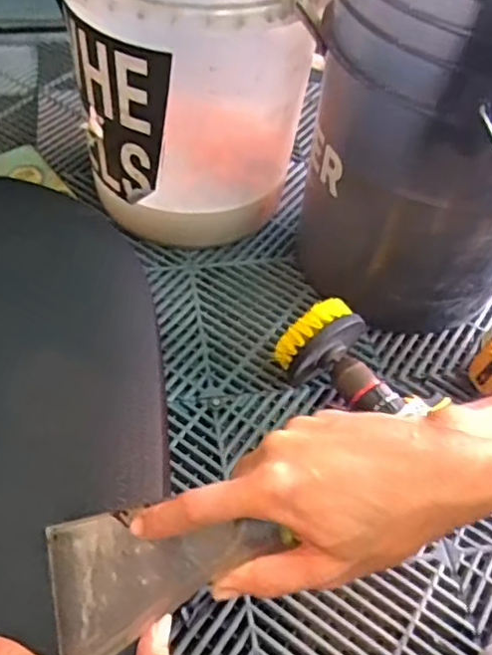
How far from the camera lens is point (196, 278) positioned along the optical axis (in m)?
0.754

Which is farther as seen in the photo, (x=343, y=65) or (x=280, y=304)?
(x=280, y=304)

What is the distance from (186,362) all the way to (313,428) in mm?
373

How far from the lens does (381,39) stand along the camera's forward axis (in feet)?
1.609

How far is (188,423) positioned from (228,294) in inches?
7.27

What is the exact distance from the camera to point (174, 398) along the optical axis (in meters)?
0.649

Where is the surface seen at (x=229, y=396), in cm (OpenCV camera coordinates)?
(-1.9, 7.7, 65.3)

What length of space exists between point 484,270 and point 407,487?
0.429 meters

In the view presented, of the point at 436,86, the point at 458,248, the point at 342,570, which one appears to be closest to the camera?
the point at 342,570

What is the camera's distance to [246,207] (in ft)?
2.474

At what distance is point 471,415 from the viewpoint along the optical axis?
1.038 feet

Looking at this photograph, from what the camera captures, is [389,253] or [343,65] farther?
[389,253]

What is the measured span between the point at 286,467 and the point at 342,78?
15.13 inches

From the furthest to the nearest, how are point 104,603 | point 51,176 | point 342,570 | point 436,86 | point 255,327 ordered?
point 51,176 → point 255,327 → point 436,86 → point 104,603 → point 342,570

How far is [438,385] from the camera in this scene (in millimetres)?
689

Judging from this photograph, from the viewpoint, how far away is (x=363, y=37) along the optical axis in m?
0.506

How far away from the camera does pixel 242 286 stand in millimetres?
749

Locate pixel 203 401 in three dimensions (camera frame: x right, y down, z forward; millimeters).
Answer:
(-47, 82, 648)

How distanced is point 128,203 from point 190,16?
0.853 feet

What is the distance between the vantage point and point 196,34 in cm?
53.8

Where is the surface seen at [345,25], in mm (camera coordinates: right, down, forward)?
(84, -257, 527)

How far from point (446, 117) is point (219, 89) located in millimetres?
226

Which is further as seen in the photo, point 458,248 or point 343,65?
point 458,248
